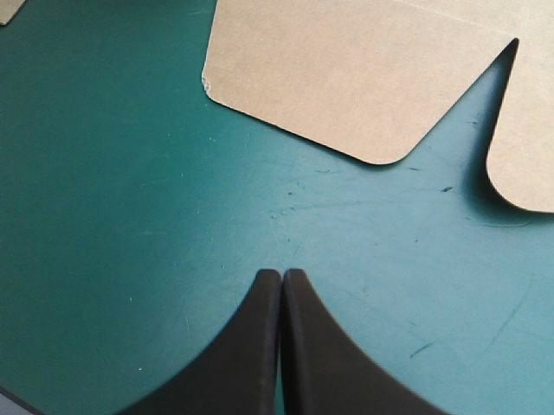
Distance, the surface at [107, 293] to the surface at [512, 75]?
The distance is about 9.4 inches.
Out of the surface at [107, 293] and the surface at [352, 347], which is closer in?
That's the surface at [352, 347].
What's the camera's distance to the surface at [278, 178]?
Depth: 8.9 inches.
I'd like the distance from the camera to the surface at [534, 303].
Looks like 7.9 inches.
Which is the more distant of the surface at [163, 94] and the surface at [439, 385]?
My answer is the surface at [163, 94].
